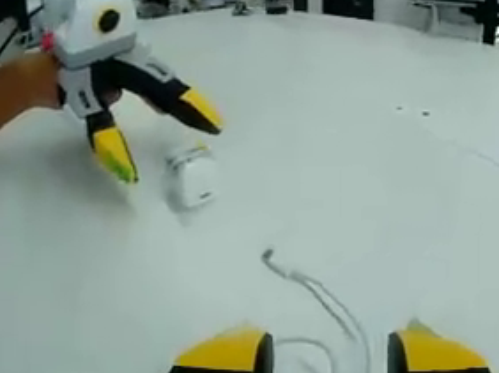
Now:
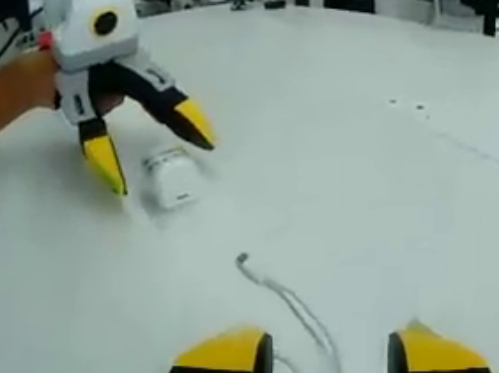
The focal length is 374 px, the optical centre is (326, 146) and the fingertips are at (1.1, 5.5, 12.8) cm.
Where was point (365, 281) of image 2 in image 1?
[384, 274]
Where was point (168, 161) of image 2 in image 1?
[192, 161]
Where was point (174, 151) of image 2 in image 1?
[197, 150]
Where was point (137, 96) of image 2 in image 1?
[138, 89]
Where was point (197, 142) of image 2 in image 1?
[204, 127]
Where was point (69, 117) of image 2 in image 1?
[76, 111]
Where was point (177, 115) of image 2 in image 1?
[184, 105]
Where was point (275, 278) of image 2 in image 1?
[302, 270]
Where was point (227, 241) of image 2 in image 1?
[249, 236]
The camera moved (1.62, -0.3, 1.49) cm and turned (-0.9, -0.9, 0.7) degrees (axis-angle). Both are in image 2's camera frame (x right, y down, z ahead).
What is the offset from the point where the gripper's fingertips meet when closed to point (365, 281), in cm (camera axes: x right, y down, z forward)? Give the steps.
Match in image 1: (384, 274)
Lens distortion: small
Without the rotation = (384, 274) rotated by (0.9, 0.9, -0.7) degrees = (391, 267)
Parallax in x = 391 - 365 = 26 px
Pixels from centre = 391 - 326 = 65 px
Depth = (focal length * move right - pixels from centre * move ahead) / parallax = (374 * 1.62 - 65 * 1.49) / 26 = (605.88 - 96.85) / 26 = 509.03 / 26 = 19.6 cm
Right of the camera ≈ 2.1 cm
Down from the camera ≈ 7.5 cm
From the fingertips = (right, down, depth) - fingertips = (2.1, 7.5, 19.6) - (1.1, 5.5, 12.8) = (1.0, 2.0, 6.8) cm
Would closing now pinch that exact spot? no
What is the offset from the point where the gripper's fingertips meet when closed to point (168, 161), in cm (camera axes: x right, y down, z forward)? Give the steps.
Match in image 1: (192, 161)
Lens distortion: too large to triangulate
Depth ≈ 24.2 cm
Right of the camera ≈ -10.9 cm
Down from the camera ≈ 1.0 cm
From the fingertips = (right, down, depth) - fingertips = (-10.9, 1.0, 24.2) - (1.1, 5.5, 12.8) = (-12.0, -4.5, 11.4) cm
Would closing now pinch that exact spot? no
